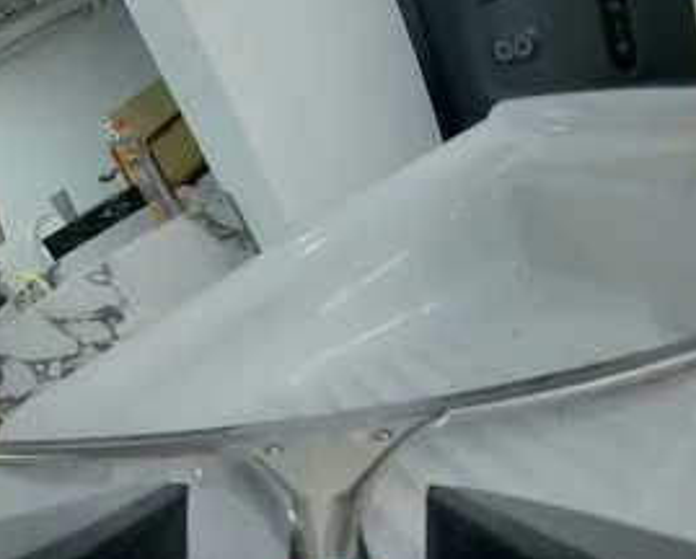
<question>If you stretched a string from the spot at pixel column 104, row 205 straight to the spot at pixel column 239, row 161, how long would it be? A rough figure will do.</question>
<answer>around 1116 millimeters</answer>
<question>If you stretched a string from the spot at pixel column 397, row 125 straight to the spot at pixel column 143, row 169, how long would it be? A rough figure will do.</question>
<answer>around 464 millimeters</answer>
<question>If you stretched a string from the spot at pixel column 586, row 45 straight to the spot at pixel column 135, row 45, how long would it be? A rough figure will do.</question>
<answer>around 3800 millimeters</answer>
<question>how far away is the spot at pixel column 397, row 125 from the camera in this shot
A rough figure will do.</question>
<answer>around 434 millimeters</answer>
